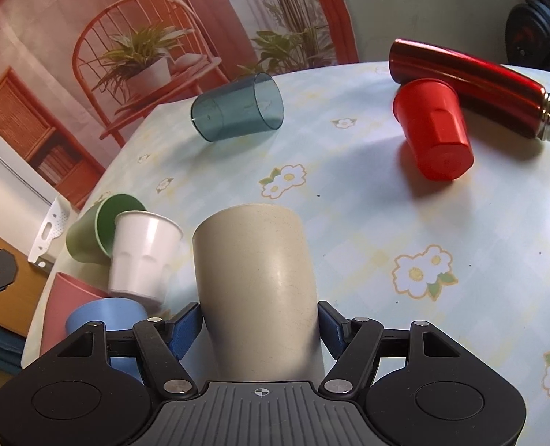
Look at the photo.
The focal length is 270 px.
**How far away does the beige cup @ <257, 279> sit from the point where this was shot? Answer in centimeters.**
11.3 cm from the camera.

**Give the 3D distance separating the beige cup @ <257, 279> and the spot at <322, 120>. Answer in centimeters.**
The distance is about 23.1 cm.

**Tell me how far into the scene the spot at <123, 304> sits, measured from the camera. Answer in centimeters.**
16.1 cm from the camera.

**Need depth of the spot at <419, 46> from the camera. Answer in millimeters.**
225 mm, roughly.

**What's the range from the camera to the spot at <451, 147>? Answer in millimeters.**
It's about 159 mm away.

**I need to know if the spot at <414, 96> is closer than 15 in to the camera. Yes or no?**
Yes

